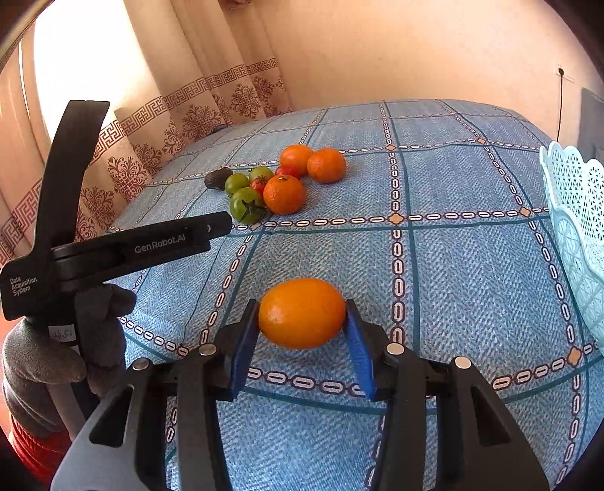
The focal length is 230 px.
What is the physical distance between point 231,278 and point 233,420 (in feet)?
0.352

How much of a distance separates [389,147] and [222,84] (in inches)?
28.23

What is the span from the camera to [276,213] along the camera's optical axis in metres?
0.212

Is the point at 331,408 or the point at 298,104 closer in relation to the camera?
the point at 331,408

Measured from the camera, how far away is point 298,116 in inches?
17.51

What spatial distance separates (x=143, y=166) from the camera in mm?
435

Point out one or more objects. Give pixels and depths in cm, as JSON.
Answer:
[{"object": "oval orange fruit", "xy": [302, 312], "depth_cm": 10.1}]

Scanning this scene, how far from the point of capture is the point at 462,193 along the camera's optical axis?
0.540 ft

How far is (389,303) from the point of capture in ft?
0.423

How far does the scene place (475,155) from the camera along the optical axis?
0.629 feet

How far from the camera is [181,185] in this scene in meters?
0.348

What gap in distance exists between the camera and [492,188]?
0.157 meters

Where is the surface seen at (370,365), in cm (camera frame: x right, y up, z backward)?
(2.5, -4.1, -7.1)

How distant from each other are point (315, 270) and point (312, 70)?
1113mm

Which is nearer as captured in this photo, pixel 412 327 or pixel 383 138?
pixel 412 327

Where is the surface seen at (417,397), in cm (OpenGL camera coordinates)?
(3.4, -4.4, -5.1)

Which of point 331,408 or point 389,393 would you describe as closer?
point 389,393

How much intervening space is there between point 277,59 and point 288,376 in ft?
4.093
